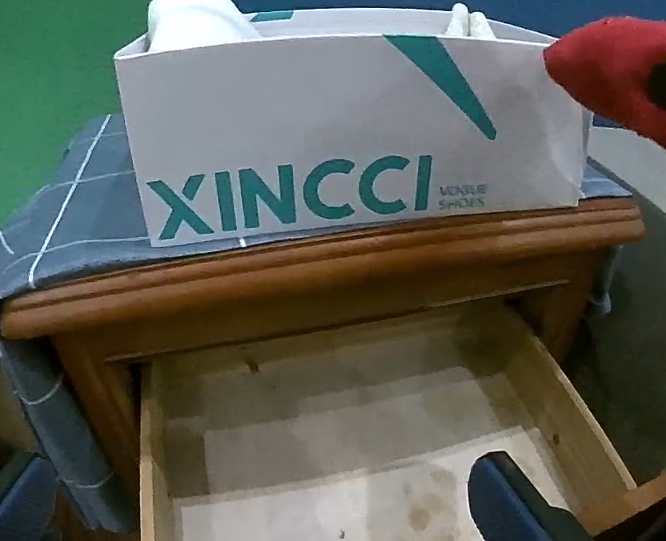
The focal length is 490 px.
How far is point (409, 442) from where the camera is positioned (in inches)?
16.52

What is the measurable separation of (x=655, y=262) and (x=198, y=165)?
425 mm

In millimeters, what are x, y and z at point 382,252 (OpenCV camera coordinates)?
(29, -11, 289)

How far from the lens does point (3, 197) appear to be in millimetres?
607

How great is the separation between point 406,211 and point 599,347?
1.153 feet

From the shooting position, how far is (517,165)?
29.0 centimetres

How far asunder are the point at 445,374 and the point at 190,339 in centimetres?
27.7

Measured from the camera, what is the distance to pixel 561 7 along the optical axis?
60.3cm

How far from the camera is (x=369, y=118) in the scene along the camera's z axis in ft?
0.83

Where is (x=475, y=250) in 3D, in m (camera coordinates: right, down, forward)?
(0.090, -0.014, 0.302)

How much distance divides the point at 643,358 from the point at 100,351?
1.658 feet

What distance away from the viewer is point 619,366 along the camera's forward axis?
47.2 centimetres

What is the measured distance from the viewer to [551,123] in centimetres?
27.9

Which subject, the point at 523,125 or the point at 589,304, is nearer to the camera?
the point at 523,125

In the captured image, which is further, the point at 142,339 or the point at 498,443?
the point at 498,443

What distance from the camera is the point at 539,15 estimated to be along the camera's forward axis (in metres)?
0.61

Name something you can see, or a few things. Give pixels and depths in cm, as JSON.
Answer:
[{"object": "nightstand", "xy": [312, 272], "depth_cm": 27.9}, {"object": "drawer", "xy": [368, 474], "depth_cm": 39.4}]

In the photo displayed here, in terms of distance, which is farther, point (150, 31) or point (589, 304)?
point (589, 304)
